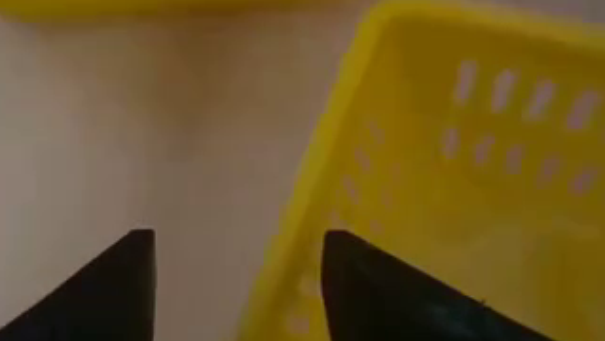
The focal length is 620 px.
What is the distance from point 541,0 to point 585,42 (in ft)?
0.22

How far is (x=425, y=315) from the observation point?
0.08 metres

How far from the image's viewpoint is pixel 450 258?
0.15 meters

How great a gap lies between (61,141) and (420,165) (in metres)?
0.10

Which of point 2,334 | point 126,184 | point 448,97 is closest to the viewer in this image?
point 2,334

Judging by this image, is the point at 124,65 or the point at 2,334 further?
the point at 124,65

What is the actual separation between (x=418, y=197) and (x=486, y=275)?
0.076ft

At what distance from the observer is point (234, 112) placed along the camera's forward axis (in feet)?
0.57

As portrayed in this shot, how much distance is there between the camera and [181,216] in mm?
162

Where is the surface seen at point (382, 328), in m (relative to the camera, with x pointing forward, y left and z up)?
(0.085, -0.010, -0.021)

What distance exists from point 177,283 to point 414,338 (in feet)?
0.30

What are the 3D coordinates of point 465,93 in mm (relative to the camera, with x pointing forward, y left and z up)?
(134, -33, 16)

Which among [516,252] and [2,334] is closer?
[2,334]

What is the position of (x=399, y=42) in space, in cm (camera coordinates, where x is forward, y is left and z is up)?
(12.7, -1.9, 2.6)

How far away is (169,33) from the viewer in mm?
188

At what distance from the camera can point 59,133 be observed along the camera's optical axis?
0.587 ft

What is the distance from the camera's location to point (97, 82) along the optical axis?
18.6cm

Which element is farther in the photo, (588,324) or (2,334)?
(588,324)

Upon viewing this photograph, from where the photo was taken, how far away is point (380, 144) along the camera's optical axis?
0.14 metres

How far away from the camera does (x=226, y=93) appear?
177mm

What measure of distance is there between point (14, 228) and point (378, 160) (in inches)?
4.10

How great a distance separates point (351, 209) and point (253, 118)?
52 mm

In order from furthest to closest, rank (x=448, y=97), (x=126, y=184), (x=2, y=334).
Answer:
1. (x=126, y=184)
2. (x=448, y=97)
3. (x=2, y=334)
